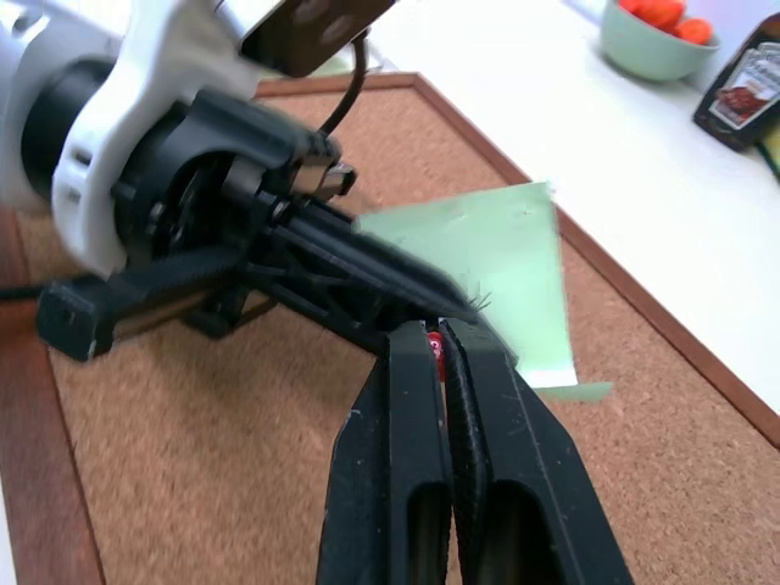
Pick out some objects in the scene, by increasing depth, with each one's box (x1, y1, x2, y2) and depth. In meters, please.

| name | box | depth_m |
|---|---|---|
| light green paper | [356, 183, 611, 401] | 0.135 |
| brown cork board | [0, 76, 780, 585] | 0.155 |
| dark brown sauce bottle | [693, 13, 780, 151] | 0.465 |
| light green bowl | [601, 0, 719, 82] | 0.512 |
| orange vegetable | [674, 18, 713, 45] | 0.527 |

